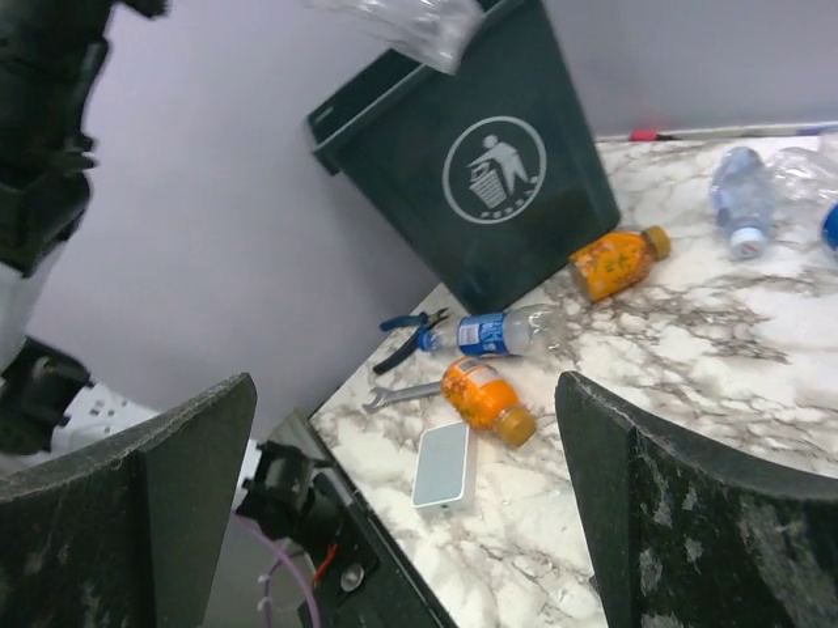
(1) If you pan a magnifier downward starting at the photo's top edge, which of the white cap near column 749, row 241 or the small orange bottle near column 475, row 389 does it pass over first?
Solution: The white cap.
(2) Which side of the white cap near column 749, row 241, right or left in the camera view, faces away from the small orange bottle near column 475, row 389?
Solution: Right.
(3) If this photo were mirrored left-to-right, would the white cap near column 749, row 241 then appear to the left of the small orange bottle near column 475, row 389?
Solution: Yes.
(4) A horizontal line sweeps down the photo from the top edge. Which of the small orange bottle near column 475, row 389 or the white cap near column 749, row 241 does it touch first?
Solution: The white cap.
